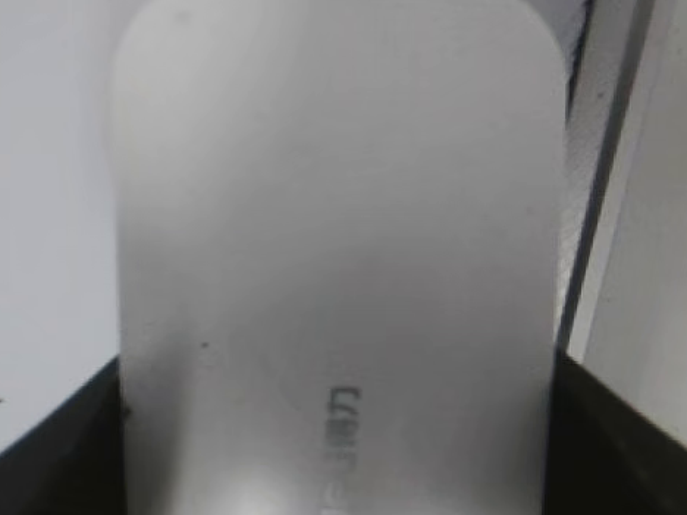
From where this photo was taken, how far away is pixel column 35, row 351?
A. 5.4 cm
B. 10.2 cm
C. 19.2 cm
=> C.
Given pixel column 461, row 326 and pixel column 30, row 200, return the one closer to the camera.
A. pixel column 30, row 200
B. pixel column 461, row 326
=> B.
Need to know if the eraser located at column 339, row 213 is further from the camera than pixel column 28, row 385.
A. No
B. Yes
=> A.
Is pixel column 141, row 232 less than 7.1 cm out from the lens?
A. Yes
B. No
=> B.
